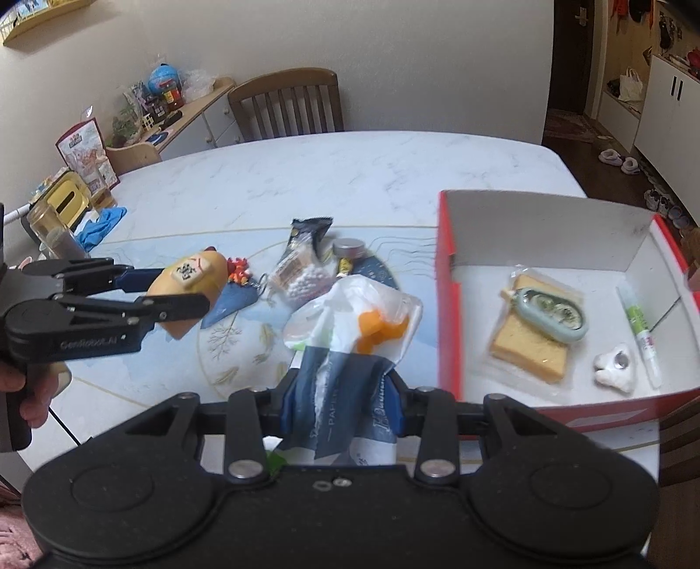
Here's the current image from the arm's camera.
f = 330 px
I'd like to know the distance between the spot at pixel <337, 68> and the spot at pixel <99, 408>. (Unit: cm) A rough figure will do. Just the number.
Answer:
130
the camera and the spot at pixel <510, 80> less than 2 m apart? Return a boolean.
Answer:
true
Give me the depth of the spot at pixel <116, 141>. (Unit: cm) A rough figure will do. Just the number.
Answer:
82
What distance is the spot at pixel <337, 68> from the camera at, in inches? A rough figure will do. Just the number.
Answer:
41
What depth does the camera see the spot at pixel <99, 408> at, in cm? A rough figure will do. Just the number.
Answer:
33
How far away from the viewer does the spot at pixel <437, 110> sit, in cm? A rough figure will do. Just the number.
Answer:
113
